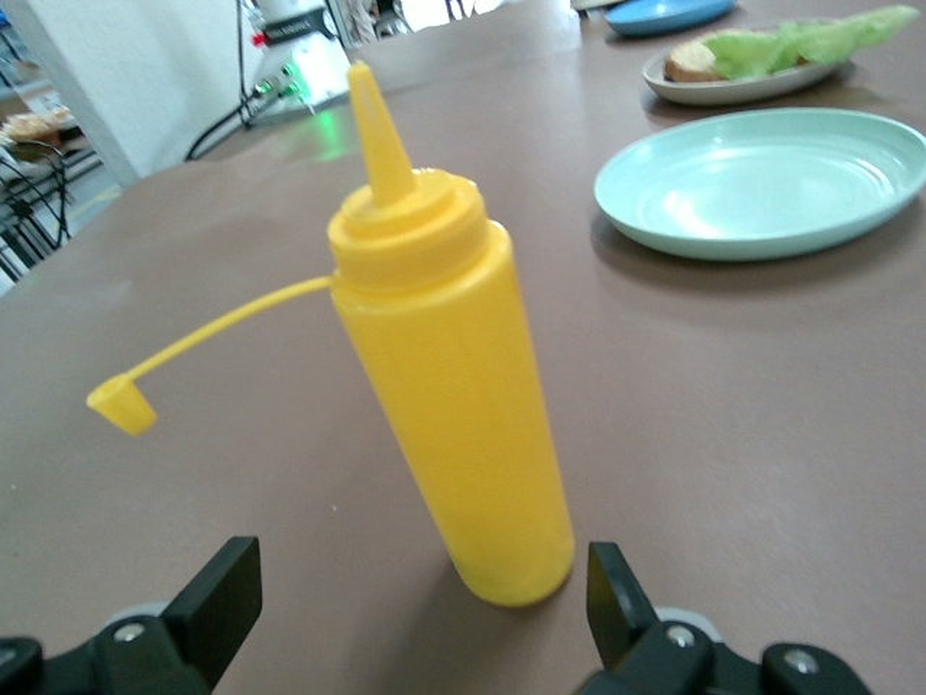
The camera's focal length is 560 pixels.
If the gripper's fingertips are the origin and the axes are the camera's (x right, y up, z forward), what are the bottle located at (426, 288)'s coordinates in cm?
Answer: [0.2, 7.3, -4.1]
